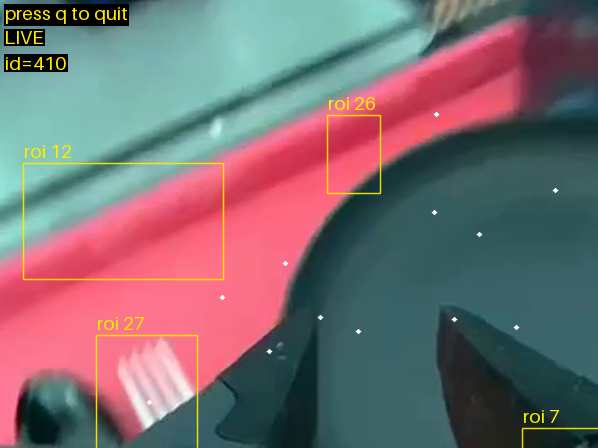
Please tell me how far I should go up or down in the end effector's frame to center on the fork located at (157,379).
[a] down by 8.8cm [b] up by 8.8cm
a
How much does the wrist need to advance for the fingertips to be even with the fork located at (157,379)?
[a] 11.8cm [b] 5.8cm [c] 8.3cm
a
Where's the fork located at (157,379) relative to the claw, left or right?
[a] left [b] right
a
